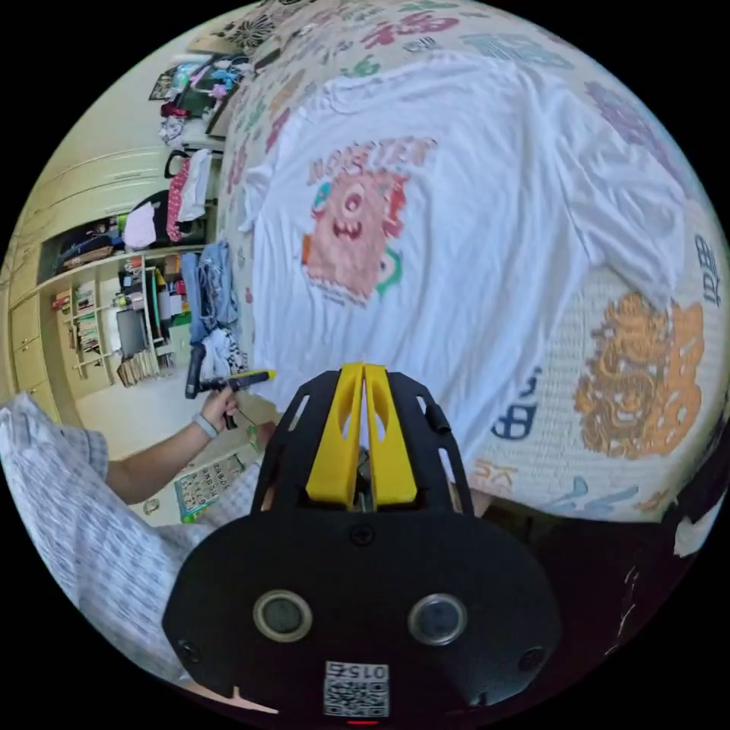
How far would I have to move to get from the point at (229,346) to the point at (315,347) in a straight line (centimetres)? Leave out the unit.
41.2
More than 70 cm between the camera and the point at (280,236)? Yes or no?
No
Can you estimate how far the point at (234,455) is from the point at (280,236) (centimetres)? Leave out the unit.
202.0
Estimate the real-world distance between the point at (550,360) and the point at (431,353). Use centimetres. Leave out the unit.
11.2
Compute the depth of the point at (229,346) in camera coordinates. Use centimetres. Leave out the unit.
56.9
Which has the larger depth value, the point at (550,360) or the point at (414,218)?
point at (414,218)
